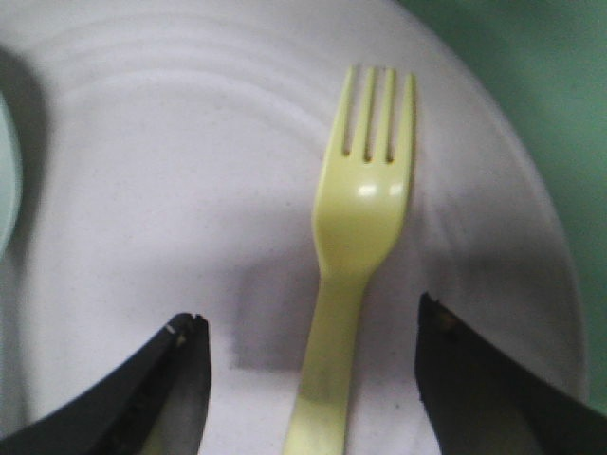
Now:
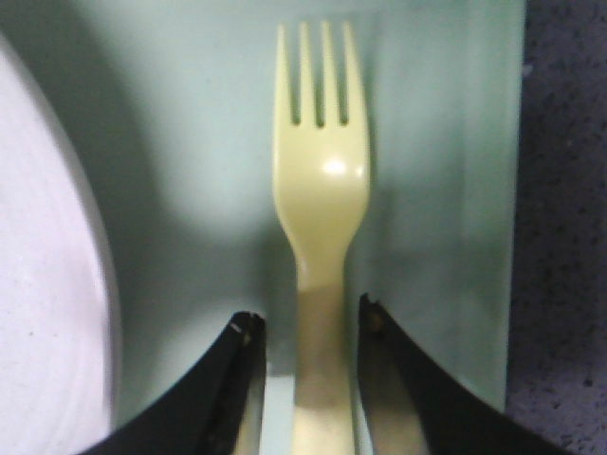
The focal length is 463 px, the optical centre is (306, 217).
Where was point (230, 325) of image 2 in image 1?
on the gripper
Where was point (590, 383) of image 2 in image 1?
out of view
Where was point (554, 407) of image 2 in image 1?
out of view
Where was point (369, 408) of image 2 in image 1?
on the gripper
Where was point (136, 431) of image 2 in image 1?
on the gripper
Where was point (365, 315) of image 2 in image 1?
on the gripper
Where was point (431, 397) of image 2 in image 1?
on the gripper
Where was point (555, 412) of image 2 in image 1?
out of view
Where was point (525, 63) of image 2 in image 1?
out of view
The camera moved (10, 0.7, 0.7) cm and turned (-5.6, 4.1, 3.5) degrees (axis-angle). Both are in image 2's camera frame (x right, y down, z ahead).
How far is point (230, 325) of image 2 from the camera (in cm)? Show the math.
In image 1: it moves with the camera, so can't triangulate
Depth by eye ≈ 10.3 cm
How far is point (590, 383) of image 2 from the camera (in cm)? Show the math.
In image 1: out of view, so can't triangulate
Depth by eye ≈ 12.6 cm
